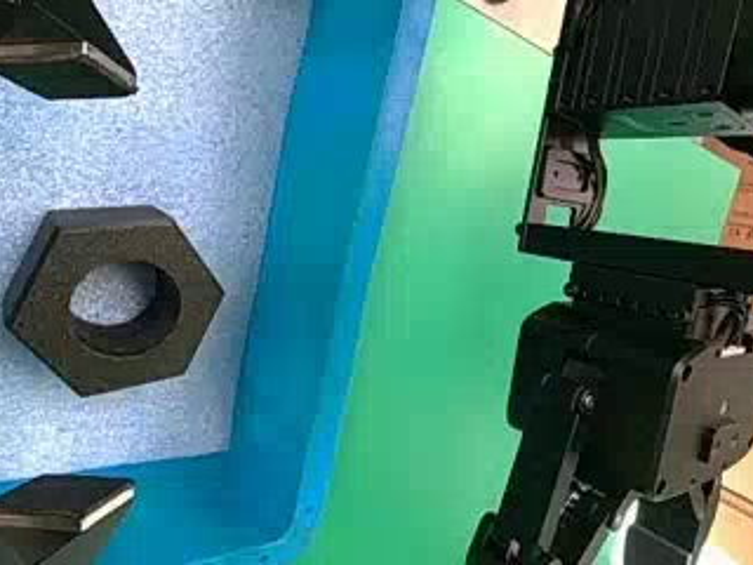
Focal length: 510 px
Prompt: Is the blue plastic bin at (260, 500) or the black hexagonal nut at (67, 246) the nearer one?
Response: the black hexagonal nut

